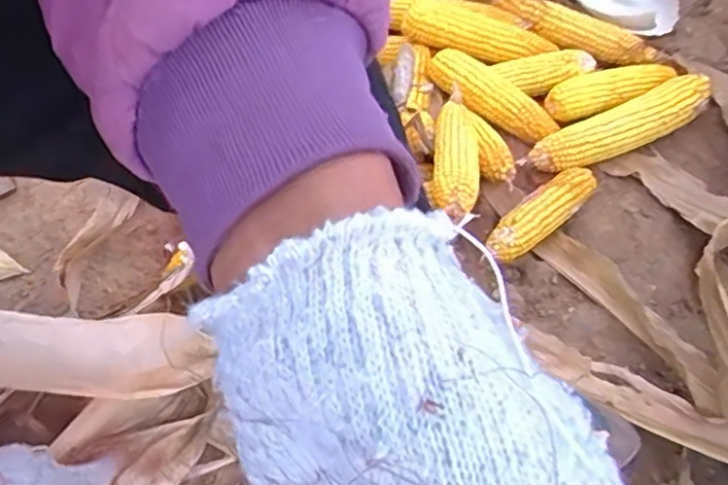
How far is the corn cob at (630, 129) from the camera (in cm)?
69.4
